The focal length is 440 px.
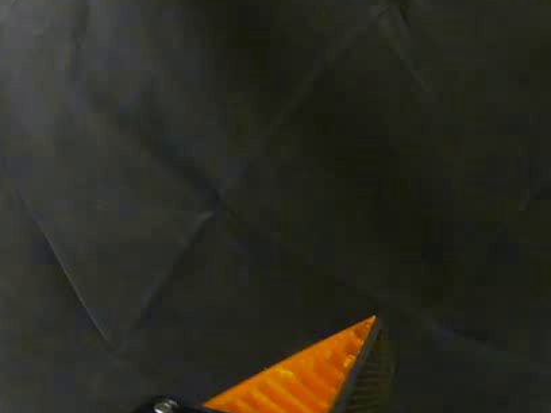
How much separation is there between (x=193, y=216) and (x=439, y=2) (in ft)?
1.380

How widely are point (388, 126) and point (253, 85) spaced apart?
0.171m

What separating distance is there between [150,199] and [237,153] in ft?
0.407

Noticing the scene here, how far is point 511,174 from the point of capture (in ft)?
1.786

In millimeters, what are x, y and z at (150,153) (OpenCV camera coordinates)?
(-149, -62, 502)

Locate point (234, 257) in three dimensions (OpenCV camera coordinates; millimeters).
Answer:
(-55, 71, 554)

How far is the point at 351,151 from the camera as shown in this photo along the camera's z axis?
1.698ft

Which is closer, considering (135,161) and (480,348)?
(135,161)

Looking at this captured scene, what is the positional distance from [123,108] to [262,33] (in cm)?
18.7

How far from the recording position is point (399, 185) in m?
0.537

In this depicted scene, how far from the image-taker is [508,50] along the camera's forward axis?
484 millimetres

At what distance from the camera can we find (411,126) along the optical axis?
0.511 metres

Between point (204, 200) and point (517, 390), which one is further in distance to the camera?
point (517, 390)

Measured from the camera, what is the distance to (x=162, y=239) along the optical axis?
0.539m

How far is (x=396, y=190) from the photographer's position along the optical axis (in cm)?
53.8

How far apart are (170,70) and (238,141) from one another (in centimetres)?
11.9

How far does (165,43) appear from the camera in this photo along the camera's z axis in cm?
45.8

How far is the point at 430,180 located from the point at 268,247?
228mm

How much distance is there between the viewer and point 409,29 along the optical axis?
0.470 m

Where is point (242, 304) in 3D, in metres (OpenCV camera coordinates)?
(-0.052, 0.145, 0.579)
